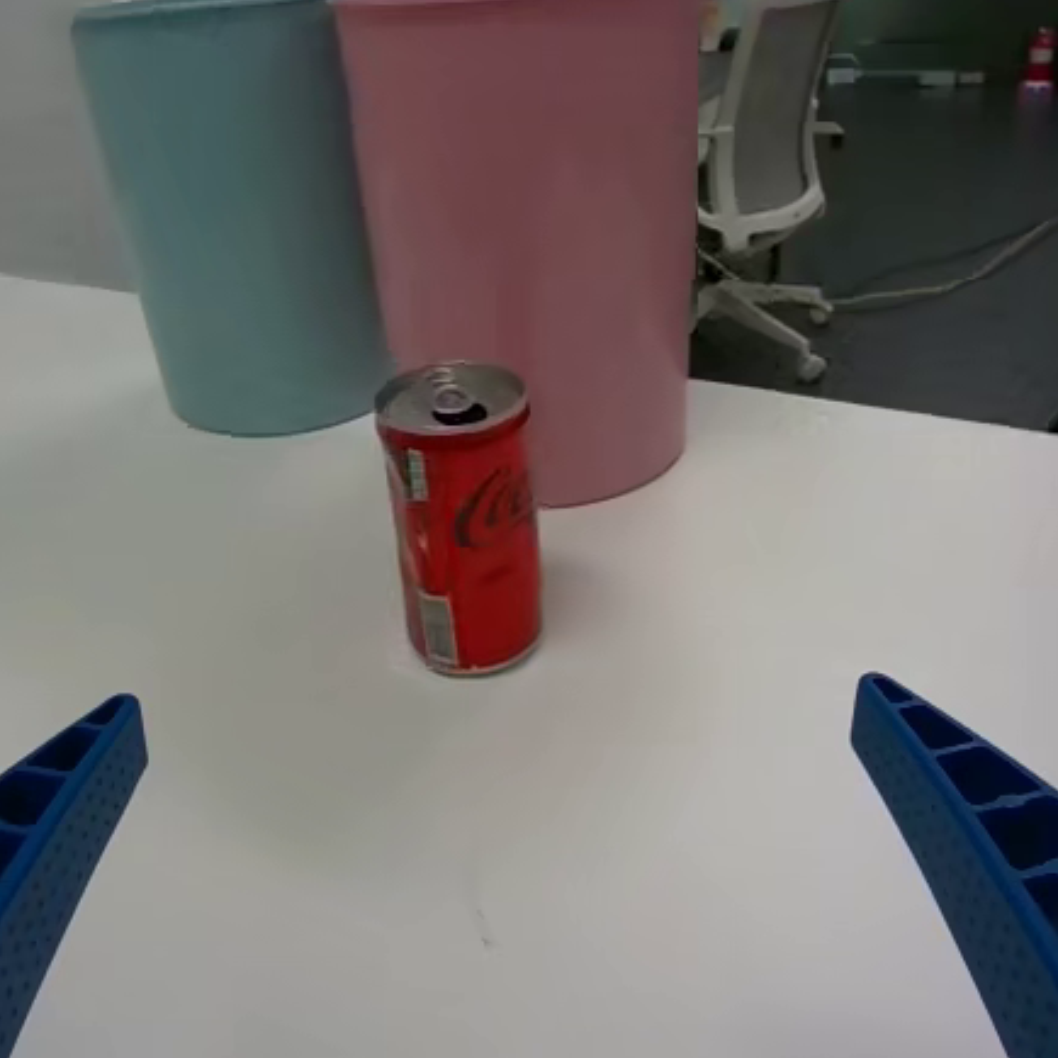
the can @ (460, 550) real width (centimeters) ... 5
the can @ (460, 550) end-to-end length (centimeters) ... 11
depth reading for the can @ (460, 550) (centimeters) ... 32
